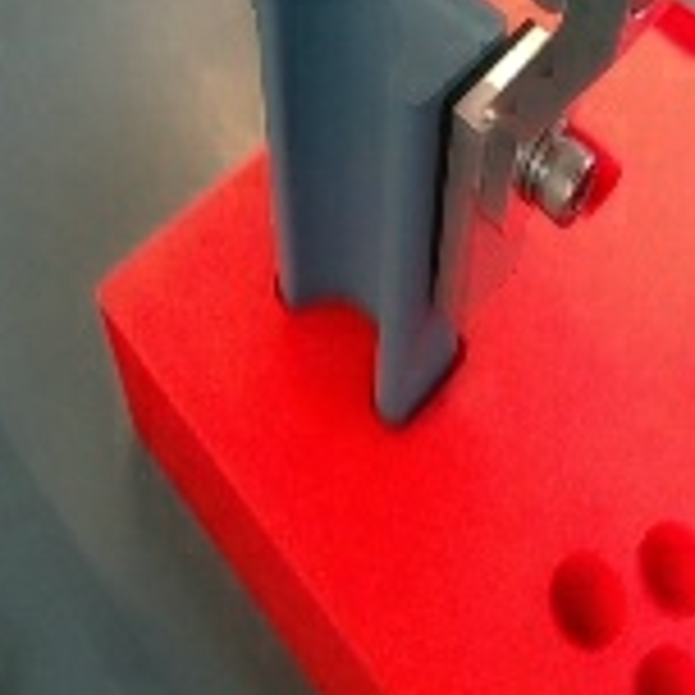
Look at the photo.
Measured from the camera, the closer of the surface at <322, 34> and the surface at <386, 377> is the surface at <322, 34>.
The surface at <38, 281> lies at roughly 224 millimetres from the camera.
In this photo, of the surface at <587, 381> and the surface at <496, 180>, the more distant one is the surface at <587, 381>.
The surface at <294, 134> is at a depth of 135 millimetres.
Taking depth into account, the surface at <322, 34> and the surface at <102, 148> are 149 millimetres apart.
